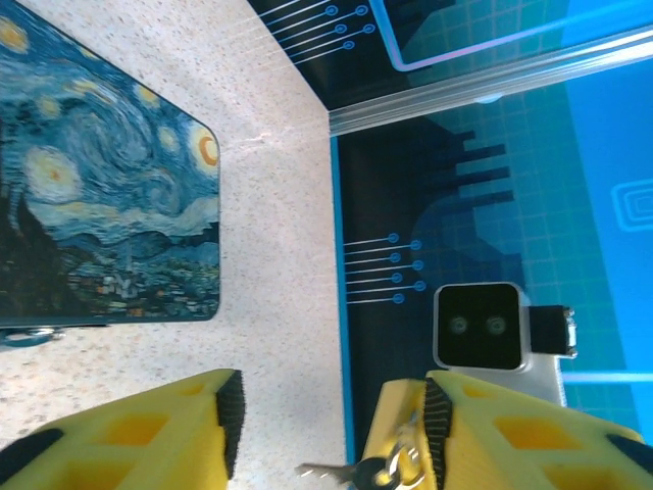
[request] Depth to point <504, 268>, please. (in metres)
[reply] about 0.646 m
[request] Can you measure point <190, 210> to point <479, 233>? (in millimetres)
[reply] about 553 mm
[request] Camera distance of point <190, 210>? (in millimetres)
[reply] about 239 mm
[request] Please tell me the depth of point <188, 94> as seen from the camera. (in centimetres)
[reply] about 37.3 cm
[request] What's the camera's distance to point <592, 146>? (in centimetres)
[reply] about 63.3 cm
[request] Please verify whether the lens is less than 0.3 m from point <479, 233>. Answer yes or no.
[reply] no
